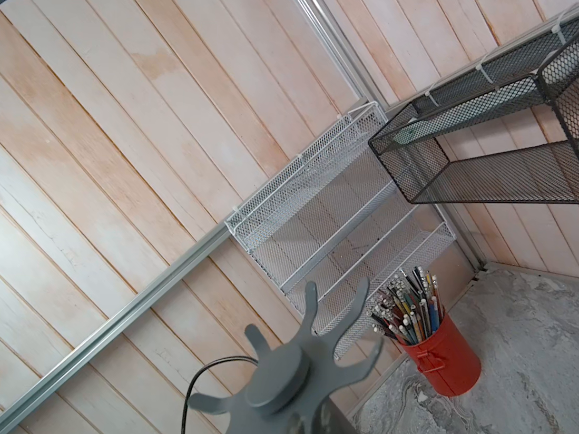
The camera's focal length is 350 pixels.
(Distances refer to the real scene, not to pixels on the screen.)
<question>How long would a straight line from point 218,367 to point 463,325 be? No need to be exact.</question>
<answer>Approx. 19 inches</answer>
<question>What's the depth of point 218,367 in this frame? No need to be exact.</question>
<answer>Approx. 27 inches</answer>
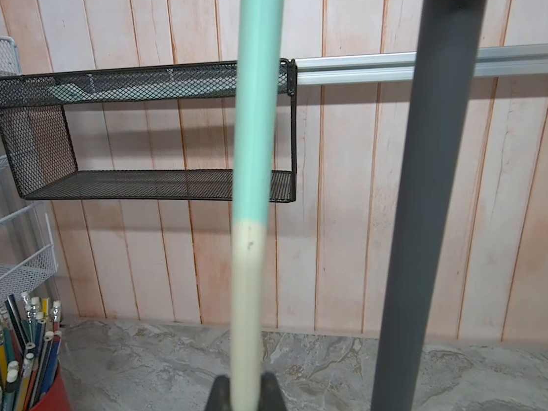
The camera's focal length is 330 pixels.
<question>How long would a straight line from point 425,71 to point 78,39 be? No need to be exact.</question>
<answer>Approx. 20 inches</answer>
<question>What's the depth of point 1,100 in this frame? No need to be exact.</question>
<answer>Approx. 13 inches</answer>
